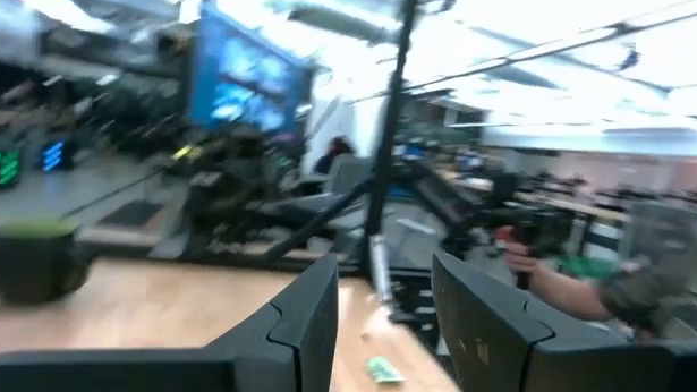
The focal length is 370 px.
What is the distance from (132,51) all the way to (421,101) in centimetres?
368.6

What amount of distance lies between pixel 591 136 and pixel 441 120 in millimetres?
1837

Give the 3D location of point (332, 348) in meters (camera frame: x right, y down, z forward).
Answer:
(-0.004, 0.038, 0.090)

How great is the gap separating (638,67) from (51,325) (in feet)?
17.466

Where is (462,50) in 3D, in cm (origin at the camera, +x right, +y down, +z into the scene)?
(136.3, -173.4, 437.1)

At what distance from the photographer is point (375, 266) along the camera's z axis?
78.9cm

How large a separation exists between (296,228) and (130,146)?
442.1 centimetres

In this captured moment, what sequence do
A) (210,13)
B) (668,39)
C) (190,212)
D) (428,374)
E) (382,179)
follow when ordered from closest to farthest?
(428,374) < (190,212) < (382,179) < (210,13) < (668,39)

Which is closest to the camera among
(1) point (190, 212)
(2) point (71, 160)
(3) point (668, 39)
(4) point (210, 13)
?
(1) point (190, 212)

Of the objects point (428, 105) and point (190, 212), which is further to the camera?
point (428, 105)

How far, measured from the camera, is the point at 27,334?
0.426 metres

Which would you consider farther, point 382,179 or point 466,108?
point 466,108

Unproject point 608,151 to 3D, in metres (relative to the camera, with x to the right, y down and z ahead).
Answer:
(3.192, -0.550, 4.474)

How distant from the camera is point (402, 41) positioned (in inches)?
29.17

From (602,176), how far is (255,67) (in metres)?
4.630

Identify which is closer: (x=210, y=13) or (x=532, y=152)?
(x=210, y=13)

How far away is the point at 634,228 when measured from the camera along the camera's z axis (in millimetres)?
2631

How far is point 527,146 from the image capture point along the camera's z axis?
4.811 meters

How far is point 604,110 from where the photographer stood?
4.417m

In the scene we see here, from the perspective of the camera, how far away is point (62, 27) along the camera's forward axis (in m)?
4.126

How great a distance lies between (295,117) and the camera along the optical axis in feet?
5.709

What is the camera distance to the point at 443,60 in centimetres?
449.0

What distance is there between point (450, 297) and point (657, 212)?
344.4cm
